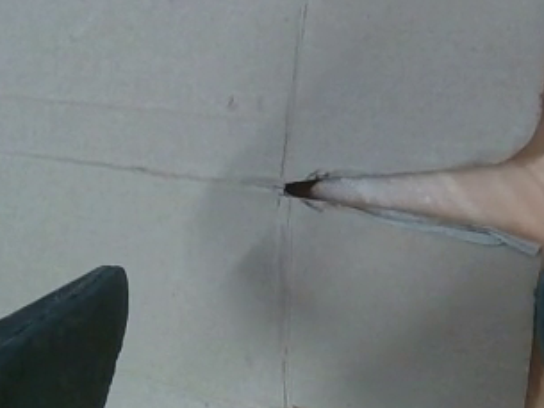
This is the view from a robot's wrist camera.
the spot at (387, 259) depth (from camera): 6.4 in.
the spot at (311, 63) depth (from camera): 6.7 in.
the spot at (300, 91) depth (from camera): 6.7 in.
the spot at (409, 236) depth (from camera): 6.2 in.
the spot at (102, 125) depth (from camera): 7.9 in.
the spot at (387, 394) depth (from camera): 6.4 in.
